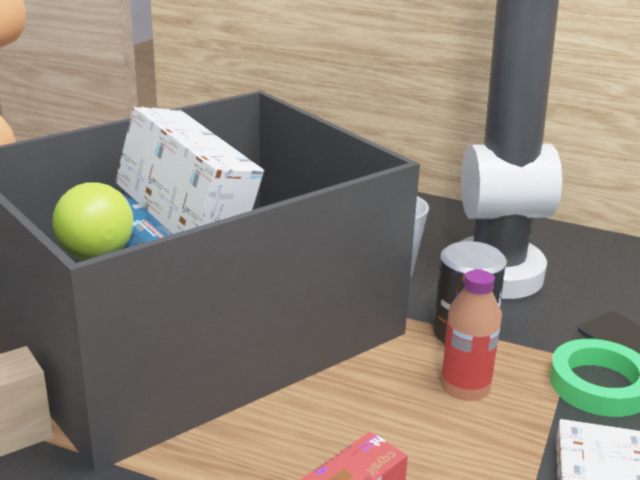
Measured point to point, the bottle at 471,339 and the box at 184,171 are 34 centimetres apart.
A string stretched from pixel 73,270 to pixel 64,75 would measure 207 centimetres.
Subtracting the depth of pixel 73,270 from that of the bottle at 471,339 gives 18 centimetres.
From the camera's viewpoint, the closer of the box at 184,171 and pixel 64,75 is the box at 184,171.
Weighing pixel 329,321 against pixel 601,284 for camera distance, the nearer is pixel 329,321.
